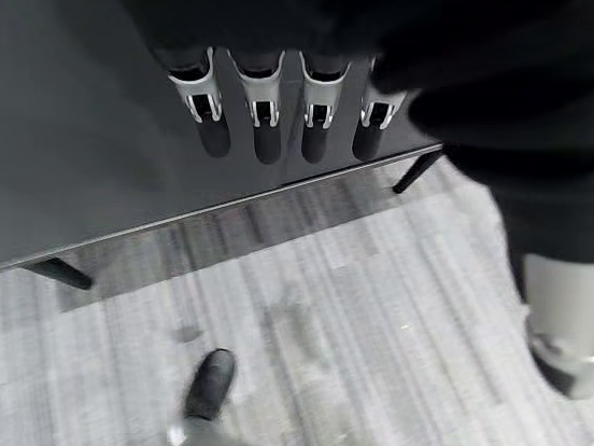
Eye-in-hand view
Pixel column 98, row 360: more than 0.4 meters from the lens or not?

Yep

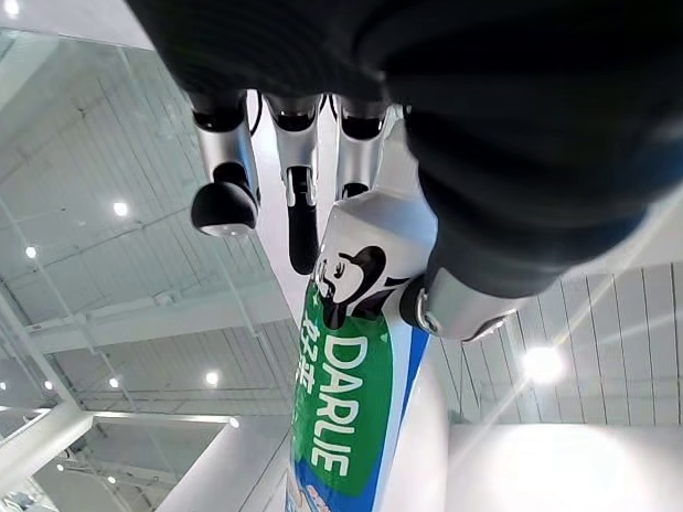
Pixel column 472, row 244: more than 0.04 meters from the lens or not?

Yep

